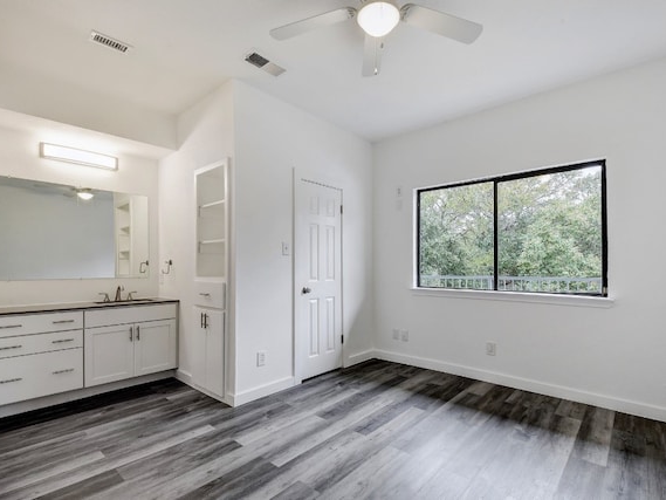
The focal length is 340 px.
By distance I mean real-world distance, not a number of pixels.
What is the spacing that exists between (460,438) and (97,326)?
3168 mm

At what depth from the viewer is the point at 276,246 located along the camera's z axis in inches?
129

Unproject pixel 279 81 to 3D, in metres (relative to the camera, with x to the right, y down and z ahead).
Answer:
(-0.46, -1.46, 3.01)

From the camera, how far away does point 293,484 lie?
1.88 m

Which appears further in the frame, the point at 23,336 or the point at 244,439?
the point at 23,336

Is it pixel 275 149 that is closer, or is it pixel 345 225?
pixel 275 149

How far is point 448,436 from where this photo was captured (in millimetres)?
2379

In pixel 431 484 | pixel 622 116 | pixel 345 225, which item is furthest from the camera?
pixel 345 225

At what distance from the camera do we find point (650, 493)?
1.75 meters

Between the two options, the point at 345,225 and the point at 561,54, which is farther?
the point at 345,225

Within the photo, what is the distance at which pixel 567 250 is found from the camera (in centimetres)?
305

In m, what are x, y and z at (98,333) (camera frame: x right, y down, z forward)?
(-2.11, 0.75, 3.18)

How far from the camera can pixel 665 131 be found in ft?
8.30

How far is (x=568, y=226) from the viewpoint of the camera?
120 inches

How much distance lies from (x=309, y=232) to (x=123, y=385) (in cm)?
234

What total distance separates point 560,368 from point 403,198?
7.65 ft

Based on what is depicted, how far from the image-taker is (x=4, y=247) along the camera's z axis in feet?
10.4

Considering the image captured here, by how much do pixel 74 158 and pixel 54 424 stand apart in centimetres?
242

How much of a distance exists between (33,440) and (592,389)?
4.22 metres

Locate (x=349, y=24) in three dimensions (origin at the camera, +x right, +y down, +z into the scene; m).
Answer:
(0.11, -1.47, 2.24)

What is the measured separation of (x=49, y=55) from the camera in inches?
104

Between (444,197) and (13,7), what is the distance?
3.76 meters

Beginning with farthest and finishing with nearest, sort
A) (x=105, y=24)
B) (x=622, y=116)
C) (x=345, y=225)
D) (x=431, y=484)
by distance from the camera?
(x=345, y=225) → (x=622, y=116) → (x=105, y=24) → (x=431, y=484)
